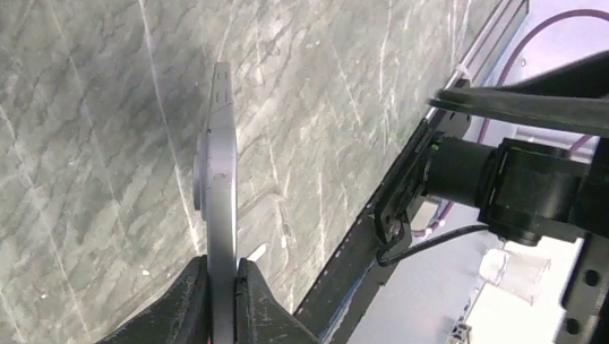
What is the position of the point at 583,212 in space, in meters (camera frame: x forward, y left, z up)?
(0.184, -0.098, -0.015)

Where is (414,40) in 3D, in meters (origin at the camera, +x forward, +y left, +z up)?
(0.450, -0.094, 0.114)

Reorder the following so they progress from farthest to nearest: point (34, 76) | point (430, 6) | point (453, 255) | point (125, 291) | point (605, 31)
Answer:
point (453, 255) > point (605, 31) > point (430, 6) > point (125, 291) > point (34, 76)

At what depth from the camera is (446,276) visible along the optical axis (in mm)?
734

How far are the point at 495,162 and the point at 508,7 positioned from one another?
250 millimetres

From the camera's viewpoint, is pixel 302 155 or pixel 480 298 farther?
pixel 480 298

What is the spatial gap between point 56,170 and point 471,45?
1.581ft

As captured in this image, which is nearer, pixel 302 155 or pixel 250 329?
pixel 250 329

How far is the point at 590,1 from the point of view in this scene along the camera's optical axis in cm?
63.6

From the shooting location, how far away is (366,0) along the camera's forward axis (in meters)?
0.371

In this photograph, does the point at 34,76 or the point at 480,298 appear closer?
the point at 34,76

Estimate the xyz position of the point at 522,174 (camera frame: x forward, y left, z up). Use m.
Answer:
(0.446, -0.186, -0.004)

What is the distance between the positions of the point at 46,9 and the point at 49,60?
19mm

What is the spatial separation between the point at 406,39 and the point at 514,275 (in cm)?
60.0

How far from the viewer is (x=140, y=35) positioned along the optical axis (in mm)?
223

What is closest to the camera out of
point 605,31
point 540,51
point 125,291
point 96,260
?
point 96,260

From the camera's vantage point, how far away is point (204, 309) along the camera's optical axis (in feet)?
0.316

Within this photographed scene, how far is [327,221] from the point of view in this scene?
408 mm

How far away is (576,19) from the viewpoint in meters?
0.650

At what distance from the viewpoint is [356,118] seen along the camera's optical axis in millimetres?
403

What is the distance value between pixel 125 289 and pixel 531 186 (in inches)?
13.68

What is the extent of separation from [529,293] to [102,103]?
83.3cm

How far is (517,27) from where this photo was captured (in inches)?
26.53
